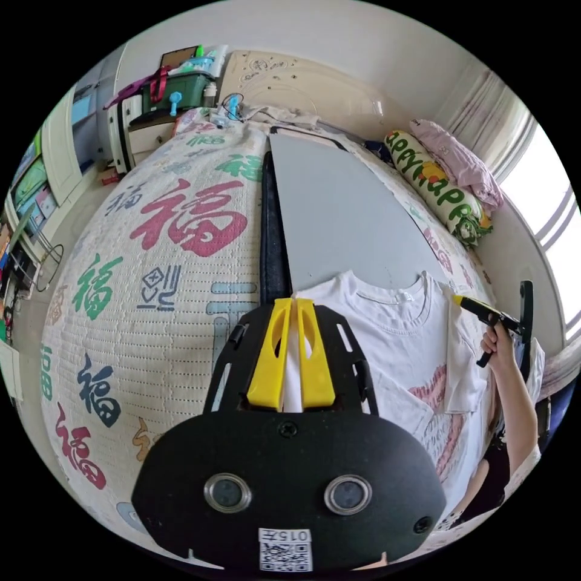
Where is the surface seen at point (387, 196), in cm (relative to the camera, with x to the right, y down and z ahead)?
(47.5, -50.3, 68.7)

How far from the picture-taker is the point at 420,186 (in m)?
1.114

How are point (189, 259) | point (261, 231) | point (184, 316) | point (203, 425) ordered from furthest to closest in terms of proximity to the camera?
point (261, 231), point (189, 259), point (184, 316), point (203, 425)

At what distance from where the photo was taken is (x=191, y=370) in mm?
221

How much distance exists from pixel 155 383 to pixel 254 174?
65.3 cm

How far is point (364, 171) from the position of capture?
0.792m

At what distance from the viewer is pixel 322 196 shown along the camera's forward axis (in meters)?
0.492

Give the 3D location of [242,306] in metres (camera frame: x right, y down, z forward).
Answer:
(-0.087, 0.017, 0.291)

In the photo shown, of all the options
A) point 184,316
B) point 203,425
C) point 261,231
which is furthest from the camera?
point 261,231

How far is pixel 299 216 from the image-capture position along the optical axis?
16.14 inches

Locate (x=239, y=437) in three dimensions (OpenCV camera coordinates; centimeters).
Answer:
(-1.7, 4.6, 4.3)

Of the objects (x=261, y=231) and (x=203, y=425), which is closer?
(x=203, y=425)

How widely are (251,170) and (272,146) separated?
31.4 centimetres

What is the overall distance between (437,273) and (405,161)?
158.4 centimetres

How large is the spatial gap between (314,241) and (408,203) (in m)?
0.986

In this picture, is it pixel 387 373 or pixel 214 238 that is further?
pixel 214 238

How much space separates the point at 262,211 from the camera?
396 millimetres

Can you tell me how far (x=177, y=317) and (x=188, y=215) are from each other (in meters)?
0.270

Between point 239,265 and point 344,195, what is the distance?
480mm

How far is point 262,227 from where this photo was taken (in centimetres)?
36.9

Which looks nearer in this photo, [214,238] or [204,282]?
[204,282]

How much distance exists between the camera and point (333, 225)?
432 mm

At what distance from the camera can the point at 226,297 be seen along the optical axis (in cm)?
29.0
